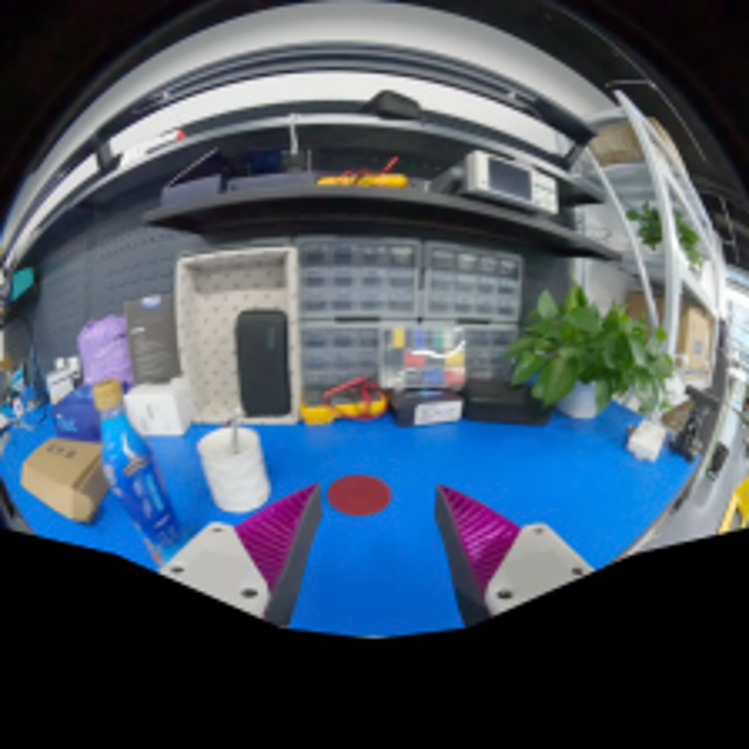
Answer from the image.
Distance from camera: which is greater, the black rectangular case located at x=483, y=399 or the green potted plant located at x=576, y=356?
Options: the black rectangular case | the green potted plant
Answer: the black rectangular case
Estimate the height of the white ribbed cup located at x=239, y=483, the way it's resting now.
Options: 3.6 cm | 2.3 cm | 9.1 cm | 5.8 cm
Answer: 9.1 cm
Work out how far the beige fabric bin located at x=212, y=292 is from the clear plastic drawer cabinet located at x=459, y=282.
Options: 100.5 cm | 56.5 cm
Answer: 56.5 cm
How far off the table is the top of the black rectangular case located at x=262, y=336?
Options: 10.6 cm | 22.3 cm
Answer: 22.3 cm
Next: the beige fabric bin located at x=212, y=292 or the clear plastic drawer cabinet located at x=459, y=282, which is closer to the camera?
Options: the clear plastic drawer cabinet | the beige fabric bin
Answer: the beige fabric bin
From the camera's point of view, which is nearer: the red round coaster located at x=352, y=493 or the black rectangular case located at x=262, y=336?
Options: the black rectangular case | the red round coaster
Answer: the red round coaster
